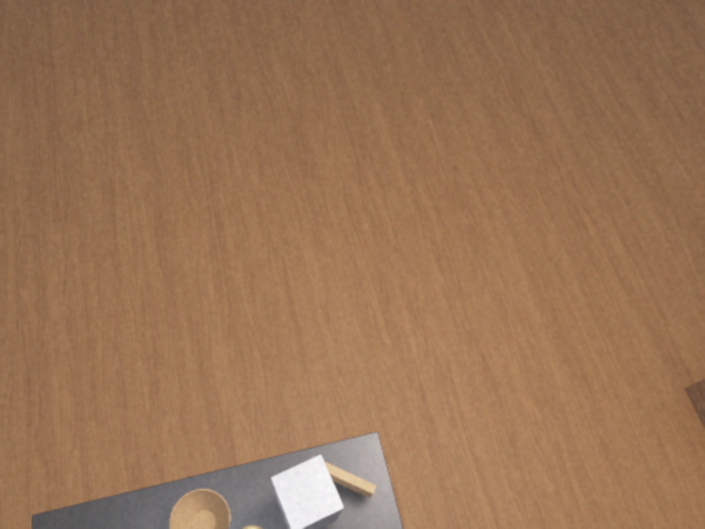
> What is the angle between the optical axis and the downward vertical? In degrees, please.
~27 degrees
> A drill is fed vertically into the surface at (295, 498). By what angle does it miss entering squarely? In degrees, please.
~0 degrees
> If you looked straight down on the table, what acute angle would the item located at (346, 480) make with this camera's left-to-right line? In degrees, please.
~23 degrees
